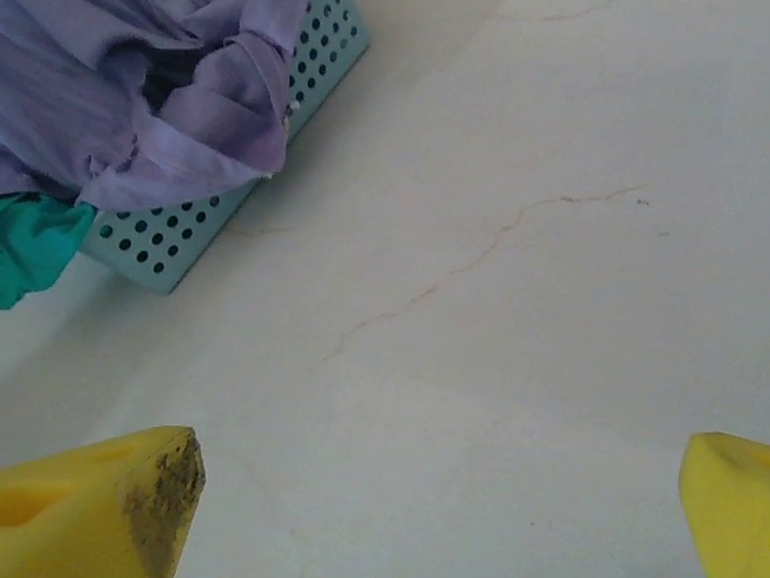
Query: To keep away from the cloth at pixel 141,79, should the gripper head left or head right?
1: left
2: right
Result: 2
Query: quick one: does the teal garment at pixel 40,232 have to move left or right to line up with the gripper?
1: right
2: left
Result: 1
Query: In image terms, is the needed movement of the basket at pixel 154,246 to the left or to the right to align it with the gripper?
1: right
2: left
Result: 1
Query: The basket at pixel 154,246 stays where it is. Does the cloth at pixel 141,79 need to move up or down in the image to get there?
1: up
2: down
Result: 2
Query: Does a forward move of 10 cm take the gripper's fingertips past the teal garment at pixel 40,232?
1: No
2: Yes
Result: 1
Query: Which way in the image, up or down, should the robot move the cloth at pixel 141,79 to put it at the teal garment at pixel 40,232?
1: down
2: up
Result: 1
